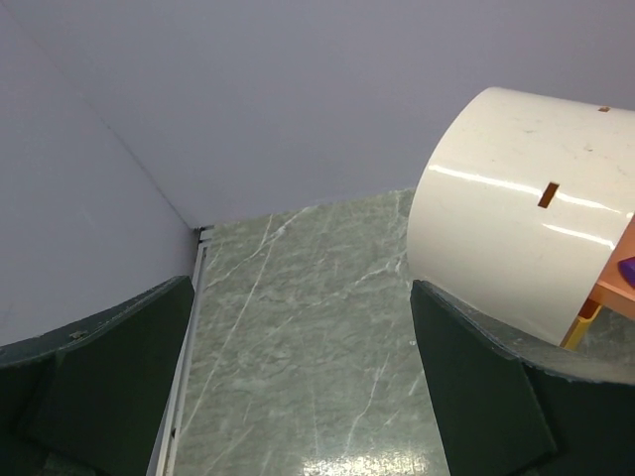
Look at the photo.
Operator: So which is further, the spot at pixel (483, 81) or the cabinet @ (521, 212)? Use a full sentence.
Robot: Looking at the spot at pixel (483, 81) and the cabinet @ (521, 212), the one further back is the spot at pixel (483, 81).
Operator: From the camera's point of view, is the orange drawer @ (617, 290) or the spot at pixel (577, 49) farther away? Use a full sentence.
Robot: Looking at the spot at pixel (577, 49) and the orange drawer @ (617, 290), the one further back is the spot at pixel (577, 49).
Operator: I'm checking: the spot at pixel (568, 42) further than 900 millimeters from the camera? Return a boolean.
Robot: false
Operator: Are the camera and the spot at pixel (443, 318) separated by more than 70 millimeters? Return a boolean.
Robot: true
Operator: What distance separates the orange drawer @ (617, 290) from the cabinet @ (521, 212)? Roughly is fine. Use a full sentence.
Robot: Measured in 3D, the distance from the orange drawer @ (617, 290) to the cabinet @ (521, 212) is 88 millimeters.
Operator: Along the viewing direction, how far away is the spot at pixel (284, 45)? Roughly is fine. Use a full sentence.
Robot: The camera's distance to the spot at pixel (284, 45) comes out to 483 millimeters.
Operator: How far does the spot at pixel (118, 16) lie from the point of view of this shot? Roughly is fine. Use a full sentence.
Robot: The distance from the camera to the spot at pixel (118, 16) is 453 millimeters.
